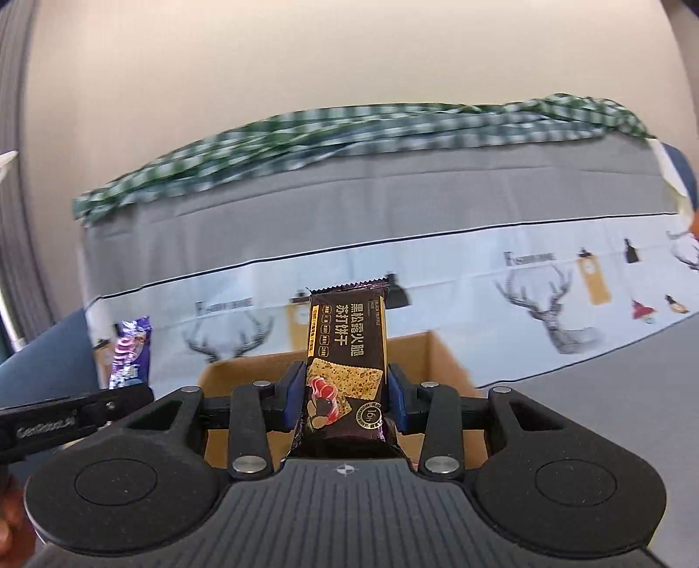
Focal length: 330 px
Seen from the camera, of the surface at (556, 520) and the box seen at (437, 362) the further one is the box seen at (437, 362).
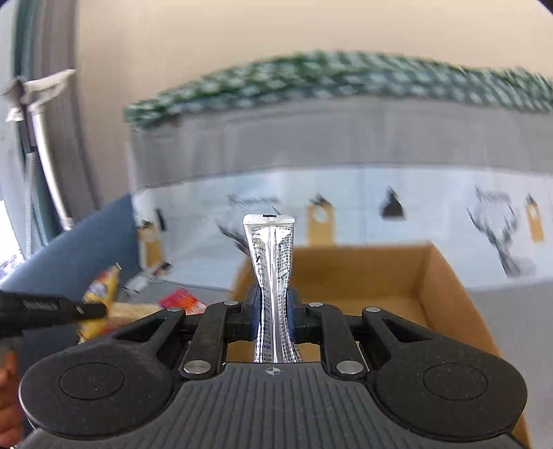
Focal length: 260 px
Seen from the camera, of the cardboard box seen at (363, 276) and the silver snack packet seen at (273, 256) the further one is the cardboard box.
